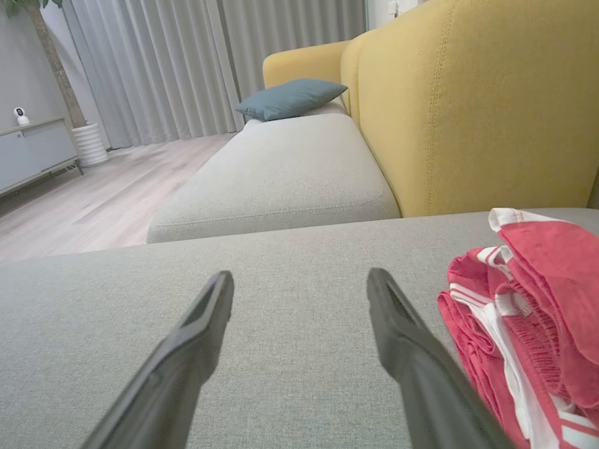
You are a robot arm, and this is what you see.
> Along the viewing direction, how far away is the point at (x=437, y=120)?
[a] 9 inches
[b] 14 inches
[c] 33 inches
[d] 22 inches
[d] 22 inches
> Estimate depth: the point at (x=113, y=101).
[a] 149 inches
[b] 53 inches
[c] 89 inches
[a] 149 inches
> Taking depth into account, what's the distance between the point at (x=128, y=192) and the garment @ (x=592, y=335)?
[a] 51 inches
[b] 96 inches
[b] 96 inches
> How far off is the garment @ (x=592, y=335) from whoever took this picture?
[a] 7 inches
[b] 4 inches
[a] 7 inches
